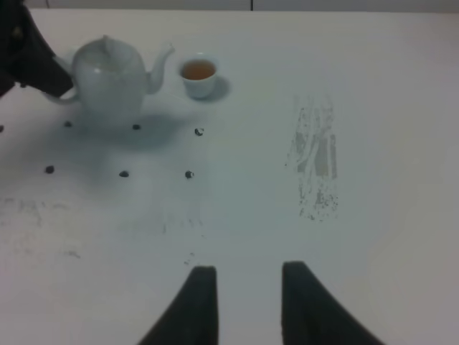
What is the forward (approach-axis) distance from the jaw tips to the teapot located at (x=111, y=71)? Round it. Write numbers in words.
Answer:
thirty-three centimetres
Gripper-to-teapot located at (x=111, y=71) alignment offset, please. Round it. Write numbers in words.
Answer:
left by twelve centimetres, then up by one centimetre
